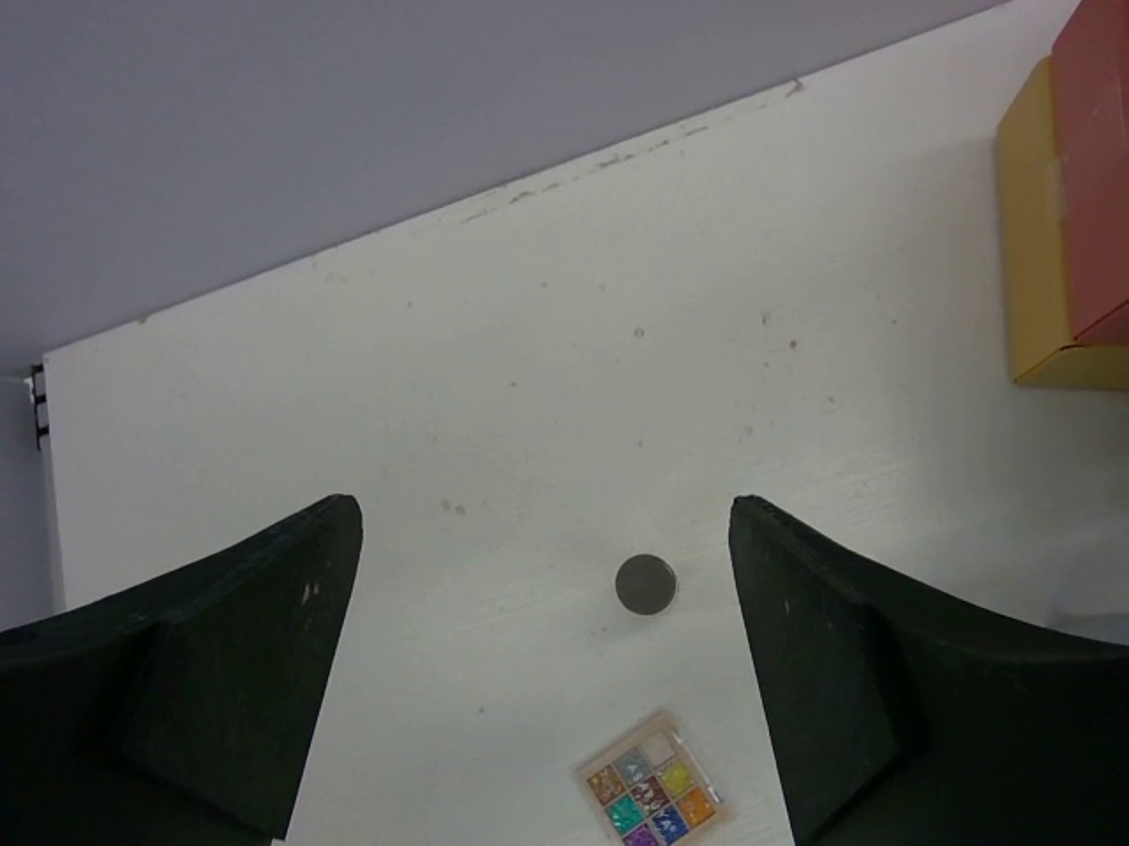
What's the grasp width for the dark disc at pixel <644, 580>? It's about 3 centimetres across.
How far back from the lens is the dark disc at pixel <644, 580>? About 34 centimetres from the camera.
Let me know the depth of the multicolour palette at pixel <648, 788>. Close to 42 centimetres.
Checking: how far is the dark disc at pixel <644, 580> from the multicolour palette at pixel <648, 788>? It's about 17 centimetres.
